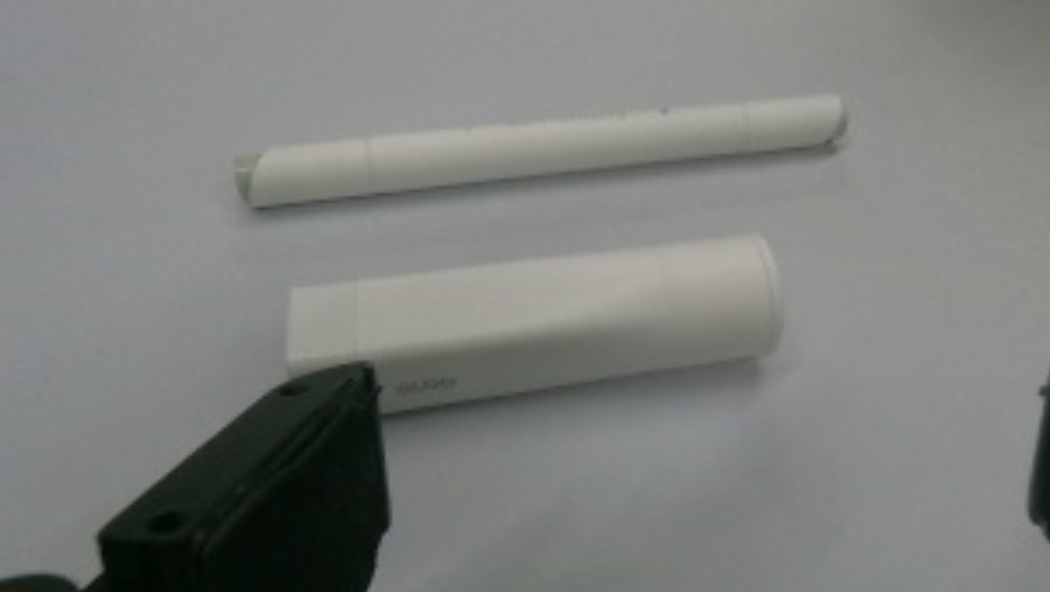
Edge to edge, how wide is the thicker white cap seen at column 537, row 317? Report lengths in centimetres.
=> 2.3
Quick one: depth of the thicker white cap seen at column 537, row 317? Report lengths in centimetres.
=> 13.2
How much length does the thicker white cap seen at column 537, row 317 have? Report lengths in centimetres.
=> 8.6
